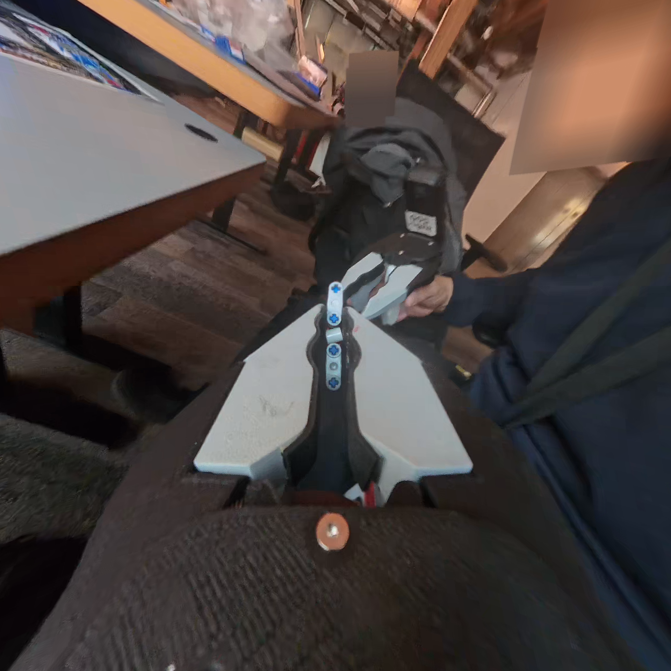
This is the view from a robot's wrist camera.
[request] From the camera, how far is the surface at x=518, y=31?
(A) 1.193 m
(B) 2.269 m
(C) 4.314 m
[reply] (C) 4.314 m
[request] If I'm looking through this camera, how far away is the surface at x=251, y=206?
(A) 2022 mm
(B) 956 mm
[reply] (A) 2022 mm
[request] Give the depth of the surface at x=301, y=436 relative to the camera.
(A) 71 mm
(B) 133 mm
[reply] (A) 71 mm
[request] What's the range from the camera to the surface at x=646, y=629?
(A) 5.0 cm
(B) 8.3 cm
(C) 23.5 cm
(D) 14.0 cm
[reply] (D) 14.0 cm
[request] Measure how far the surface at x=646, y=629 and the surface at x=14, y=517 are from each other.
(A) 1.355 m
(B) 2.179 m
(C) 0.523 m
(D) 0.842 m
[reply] (D) 0.842 m
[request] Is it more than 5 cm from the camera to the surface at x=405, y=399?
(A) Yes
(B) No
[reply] (A) Yes
